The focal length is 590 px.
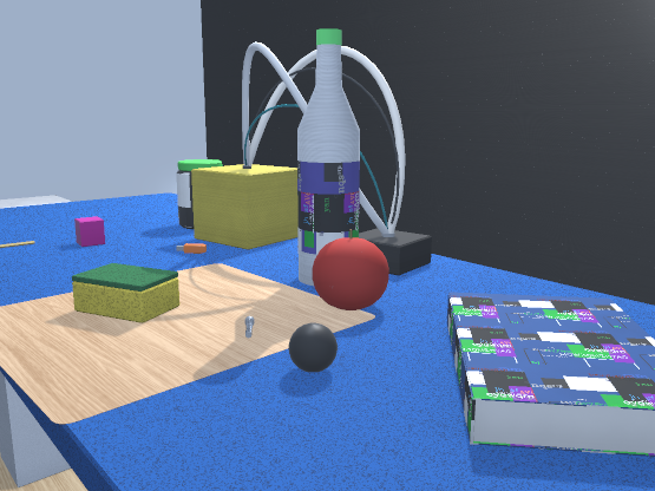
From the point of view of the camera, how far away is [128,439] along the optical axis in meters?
0.39

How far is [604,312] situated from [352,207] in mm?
301

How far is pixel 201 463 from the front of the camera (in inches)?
14.27

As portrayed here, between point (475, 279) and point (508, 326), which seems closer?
point (508, 326)

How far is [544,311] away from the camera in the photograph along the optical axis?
537 millimetres

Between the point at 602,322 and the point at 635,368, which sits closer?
the point at 635,368

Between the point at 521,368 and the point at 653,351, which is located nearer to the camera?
the point at 521,368

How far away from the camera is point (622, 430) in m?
0.37

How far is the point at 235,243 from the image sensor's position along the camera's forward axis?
0.92 meters

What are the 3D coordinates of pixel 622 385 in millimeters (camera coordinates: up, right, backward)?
(-92, 195, -392)

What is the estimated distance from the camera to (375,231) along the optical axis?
844mm

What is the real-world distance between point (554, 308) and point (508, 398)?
7.75 inches

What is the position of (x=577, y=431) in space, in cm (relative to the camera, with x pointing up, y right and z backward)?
(-11.7, 15.7, -37.3)

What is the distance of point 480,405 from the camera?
0.38m

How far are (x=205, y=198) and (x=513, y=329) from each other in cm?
59.2

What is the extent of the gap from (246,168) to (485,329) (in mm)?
571

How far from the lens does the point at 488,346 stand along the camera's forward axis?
1.499 ft
